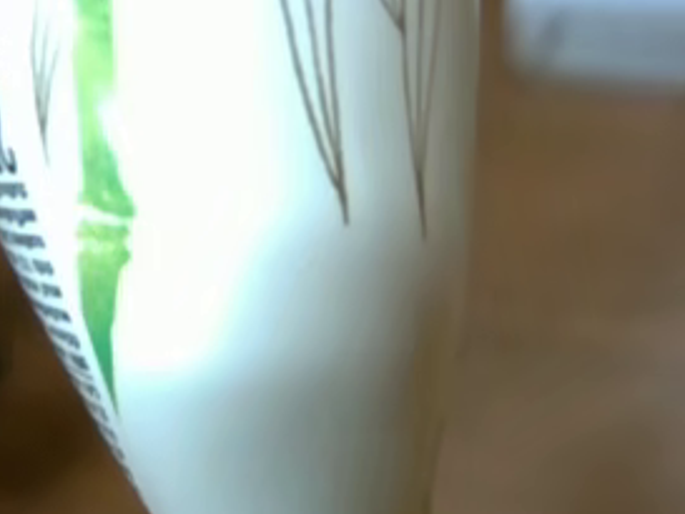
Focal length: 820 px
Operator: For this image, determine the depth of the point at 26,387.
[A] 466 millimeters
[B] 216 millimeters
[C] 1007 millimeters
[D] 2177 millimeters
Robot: [A]
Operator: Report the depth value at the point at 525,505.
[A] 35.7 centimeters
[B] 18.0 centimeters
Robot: [A]
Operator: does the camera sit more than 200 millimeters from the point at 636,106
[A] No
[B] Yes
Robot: [B]
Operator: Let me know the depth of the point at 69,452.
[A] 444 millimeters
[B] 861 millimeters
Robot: [A]
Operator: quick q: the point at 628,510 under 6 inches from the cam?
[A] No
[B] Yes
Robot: [A]
